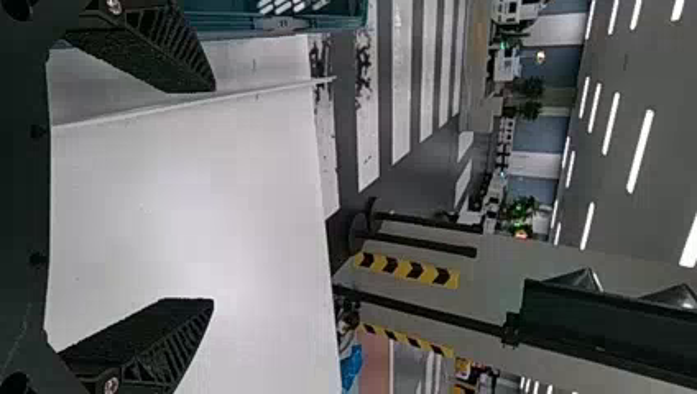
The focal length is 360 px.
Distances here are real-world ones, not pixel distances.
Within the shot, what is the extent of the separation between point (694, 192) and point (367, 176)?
3378mm

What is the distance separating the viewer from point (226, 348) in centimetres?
49.3

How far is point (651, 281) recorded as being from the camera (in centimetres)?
232.5

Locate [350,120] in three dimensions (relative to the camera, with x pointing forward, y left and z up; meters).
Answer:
(2.436, -0.015, 0.511)

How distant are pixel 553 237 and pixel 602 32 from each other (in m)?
6.41

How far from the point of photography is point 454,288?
2.46 m

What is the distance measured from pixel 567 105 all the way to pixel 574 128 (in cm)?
155.1

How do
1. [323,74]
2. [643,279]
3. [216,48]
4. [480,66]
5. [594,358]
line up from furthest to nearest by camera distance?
[480,66], [643,279], [323,74], [594,358], [216,48]

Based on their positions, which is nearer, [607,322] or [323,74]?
[607,322]

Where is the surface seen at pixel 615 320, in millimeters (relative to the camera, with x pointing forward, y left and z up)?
(1440, -1089, -514)

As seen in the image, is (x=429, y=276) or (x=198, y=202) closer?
(x=198, y=202)

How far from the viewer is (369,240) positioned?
2.88 metres

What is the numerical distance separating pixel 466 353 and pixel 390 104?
6.804 ft

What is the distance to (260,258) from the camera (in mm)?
535

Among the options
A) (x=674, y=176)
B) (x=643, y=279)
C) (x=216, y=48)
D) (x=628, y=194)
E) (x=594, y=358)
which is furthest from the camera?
(x=628, y=194)

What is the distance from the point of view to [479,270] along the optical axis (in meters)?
2.53

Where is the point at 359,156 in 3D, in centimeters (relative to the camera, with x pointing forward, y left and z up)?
(264.4, -7.7, 28.6)

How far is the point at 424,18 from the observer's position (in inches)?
144.54

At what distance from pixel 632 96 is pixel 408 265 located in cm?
600.4

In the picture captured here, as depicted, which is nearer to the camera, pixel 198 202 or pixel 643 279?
pixel 198 202

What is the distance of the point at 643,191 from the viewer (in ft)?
16.06

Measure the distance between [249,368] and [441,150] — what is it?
497.2cm

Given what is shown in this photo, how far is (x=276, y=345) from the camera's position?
0.60m
